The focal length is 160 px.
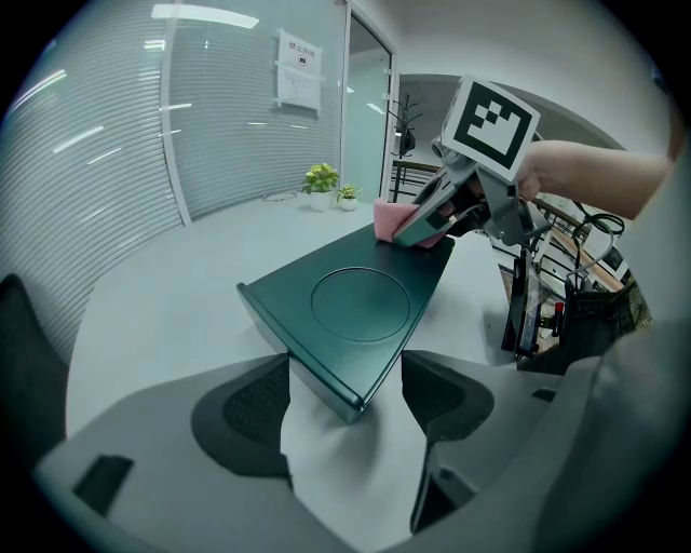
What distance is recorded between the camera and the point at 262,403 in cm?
5.3

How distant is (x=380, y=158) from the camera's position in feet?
5.345

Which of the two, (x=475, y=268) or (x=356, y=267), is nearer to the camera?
(x=356, y=267)

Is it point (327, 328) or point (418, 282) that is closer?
point (327, 328)

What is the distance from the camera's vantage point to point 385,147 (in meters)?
1.587

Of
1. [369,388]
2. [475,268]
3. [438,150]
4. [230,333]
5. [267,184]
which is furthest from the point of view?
[267,184]

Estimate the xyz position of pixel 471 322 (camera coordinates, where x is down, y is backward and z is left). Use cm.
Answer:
(6.5, -19.0, -17.7)

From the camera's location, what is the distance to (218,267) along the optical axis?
27.1 centimetres

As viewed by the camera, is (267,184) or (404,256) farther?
(267,184)

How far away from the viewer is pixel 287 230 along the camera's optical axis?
15.78 inches

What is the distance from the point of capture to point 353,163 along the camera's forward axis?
4.352 ft

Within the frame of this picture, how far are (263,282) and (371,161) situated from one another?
190.0cm

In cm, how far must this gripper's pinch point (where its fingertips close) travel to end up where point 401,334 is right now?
3.7

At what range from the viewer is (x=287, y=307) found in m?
0.120

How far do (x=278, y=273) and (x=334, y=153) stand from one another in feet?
4.006

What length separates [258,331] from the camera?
174 mm

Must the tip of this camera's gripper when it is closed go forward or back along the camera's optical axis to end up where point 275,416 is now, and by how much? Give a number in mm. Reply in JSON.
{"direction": "back", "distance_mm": 49}

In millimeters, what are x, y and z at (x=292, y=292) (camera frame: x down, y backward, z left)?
(14, -133, 44)

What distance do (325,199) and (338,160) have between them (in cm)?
83.0

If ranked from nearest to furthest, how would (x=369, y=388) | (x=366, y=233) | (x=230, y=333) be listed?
(x=369, y=388) → (x=230, y=333) → (x=366, y=233)

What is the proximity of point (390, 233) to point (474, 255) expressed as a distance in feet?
0.988

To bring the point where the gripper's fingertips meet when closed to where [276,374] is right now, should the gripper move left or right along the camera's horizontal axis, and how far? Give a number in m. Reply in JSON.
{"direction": "left", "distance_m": 0.040}

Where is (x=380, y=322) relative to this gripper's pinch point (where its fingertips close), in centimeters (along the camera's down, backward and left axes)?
(-2.0, -0.3, -1.8)

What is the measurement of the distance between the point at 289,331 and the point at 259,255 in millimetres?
254

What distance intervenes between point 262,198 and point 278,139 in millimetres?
324

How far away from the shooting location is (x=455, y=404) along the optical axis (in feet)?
0.142

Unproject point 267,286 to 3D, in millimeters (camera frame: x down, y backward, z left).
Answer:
(10, -136, 68)
